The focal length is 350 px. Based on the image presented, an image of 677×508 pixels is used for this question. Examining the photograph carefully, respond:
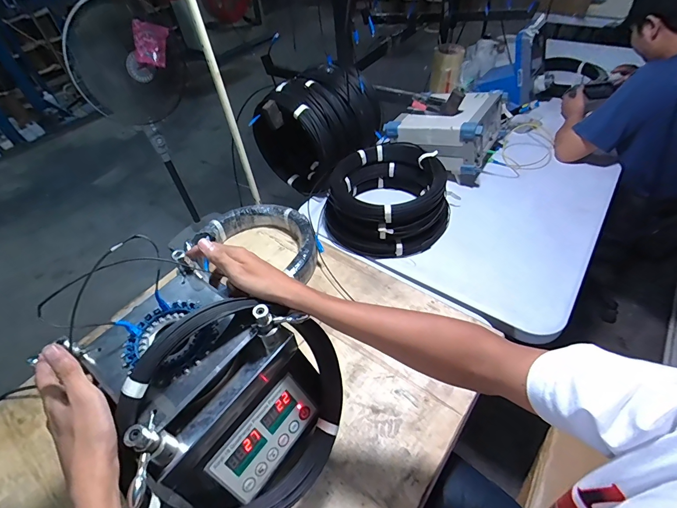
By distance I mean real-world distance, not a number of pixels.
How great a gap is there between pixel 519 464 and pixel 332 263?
97.1 centimetres

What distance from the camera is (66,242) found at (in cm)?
217.0

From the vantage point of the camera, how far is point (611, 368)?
31.5 centimetres

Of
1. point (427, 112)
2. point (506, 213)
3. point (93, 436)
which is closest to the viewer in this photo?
point (93, 436)

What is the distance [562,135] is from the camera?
3.921 ft

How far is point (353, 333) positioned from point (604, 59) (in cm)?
158.2

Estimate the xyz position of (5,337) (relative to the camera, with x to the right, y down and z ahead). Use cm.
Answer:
(-170.4, 42.7, 177.5)

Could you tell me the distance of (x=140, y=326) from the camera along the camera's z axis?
459 mm

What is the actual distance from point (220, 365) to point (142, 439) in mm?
103

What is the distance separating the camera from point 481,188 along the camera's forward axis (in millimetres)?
1064

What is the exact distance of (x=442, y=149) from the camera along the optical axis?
1015 millimetres

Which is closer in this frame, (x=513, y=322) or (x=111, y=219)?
(x=513, y=322)

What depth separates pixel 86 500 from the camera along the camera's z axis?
297 millimetres

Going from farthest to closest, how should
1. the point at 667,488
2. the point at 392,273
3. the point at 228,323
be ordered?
1. the point at 392,273
2. the point at 228,323
3. the point at 667,488

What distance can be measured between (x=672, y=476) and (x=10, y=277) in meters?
2.788

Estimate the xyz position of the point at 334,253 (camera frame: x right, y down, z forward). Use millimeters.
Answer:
(-11, -1, 890)

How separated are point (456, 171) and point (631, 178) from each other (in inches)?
20.02

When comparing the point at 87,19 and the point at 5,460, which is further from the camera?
the point at 87,19

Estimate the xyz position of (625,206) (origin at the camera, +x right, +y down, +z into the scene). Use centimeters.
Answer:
(88.4, -14.6, 106.8)

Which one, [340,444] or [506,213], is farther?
[506,213]

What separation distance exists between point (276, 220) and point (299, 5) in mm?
891

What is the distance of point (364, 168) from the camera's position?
3.366 feet

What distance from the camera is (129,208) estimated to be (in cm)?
238.2
